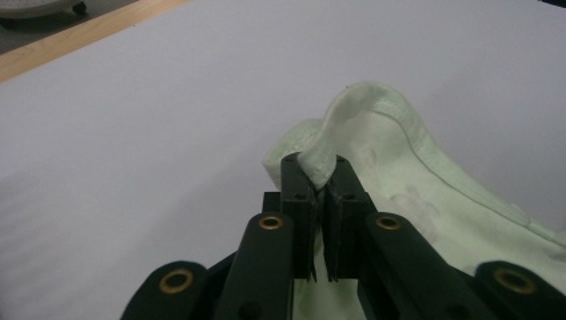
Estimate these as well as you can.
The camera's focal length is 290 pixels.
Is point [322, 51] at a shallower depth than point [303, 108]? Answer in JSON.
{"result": false}
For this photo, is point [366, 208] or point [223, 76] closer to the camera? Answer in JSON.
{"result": "point [366, 208]"}
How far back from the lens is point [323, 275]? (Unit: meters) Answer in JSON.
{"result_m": 0.088}
